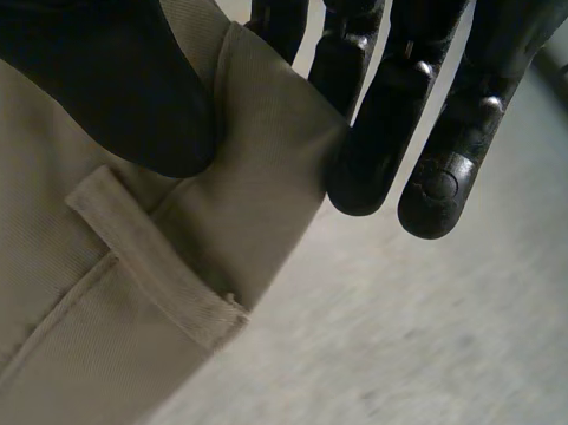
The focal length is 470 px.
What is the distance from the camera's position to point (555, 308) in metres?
0.914

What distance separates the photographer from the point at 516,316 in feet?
2.831

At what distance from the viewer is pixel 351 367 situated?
68.3 centimetres

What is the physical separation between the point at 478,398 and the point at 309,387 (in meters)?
0.315

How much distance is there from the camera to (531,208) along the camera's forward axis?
1007 mm

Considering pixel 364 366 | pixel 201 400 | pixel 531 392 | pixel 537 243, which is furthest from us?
pixel 537 243

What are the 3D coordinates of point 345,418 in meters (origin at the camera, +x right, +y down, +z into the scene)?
(0.087, 0.291, 0.647)

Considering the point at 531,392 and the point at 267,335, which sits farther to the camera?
the point at 531,392

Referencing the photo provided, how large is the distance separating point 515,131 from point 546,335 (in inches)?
18.89

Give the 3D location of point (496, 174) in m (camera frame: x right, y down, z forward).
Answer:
(0.459, -0.083, 1.002)

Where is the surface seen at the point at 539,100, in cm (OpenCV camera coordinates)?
(65.1, -28.5, 118.5)

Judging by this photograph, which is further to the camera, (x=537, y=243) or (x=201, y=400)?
(x=537, y=243)

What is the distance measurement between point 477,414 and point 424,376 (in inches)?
4.56

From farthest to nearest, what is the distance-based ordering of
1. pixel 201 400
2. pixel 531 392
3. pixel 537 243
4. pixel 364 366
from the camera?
1. pixel 537 243
2. pixel 531 392
3. pixel 364 366
4. pixel 201 400

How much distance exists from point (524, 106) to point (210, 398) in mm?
1020

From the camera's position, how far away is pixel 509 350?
2.705 ft

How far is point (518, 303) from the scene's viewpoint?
0.878m

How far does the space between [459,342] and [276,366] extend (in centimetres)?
34.4

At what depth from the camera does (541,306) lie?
90.1cm

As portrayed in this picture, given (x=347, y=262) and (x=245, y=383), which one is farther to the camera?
(x=347, y=262)

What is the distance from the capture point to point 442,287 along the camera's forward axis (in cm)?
81.6

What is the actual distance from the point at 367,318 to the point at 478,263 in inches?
11.29

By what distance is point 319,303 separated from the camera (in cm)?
70.3
